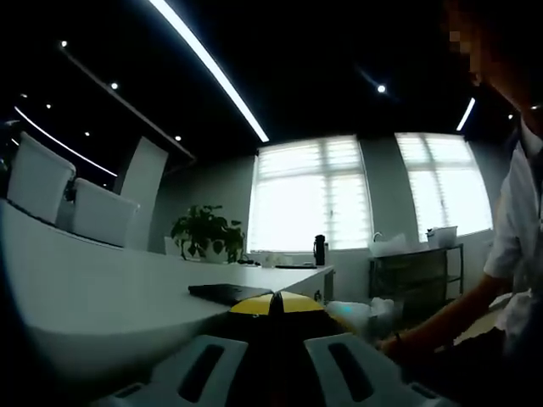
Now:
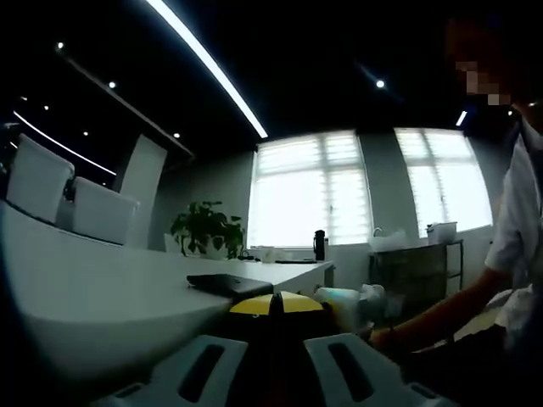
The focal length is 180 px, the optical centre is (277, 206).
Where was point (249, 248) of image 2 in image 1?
[248, 252]
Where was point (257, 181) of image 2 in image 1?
[258, 185]
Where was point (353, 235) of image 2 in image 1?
[353, 240]
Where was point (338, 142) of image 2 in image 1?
[339, 147]
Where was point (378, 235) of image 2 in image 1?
[378, 240]
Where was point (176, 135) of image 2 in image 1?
[178, 137]
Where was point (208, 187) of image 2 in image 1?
[208, 191]
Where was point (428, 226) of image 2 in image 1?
[429, 231]
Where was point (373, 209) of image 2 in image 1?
[374, 214]
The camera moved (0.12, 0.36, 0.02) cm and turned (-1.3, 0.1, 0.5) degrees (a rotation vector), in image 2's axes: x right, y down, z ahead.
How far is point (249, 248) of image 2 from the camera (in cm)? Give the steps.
In image 1: (248, 252)
Lens distortion: small
With the camera's turn undone = (248, 252) rotated by (1.3, -0.1, -0.5) degrees = (248, 248)
Parallax in x = 248 - 249 = -1 px, too small to triangulate
Depth ≈ 252.5 cm
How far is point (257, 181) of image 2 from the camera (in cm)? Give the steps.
In image 1: (258, 185)
Lens distortion: small
With the camera's turn undone = (258, 185) rotated by (1.3, -0.1, -0.5) degrees = (257, 181)
Parallax in x = 257 - 257 = 0 px, too small to triangulate
Depth ≈ 284.4 cm
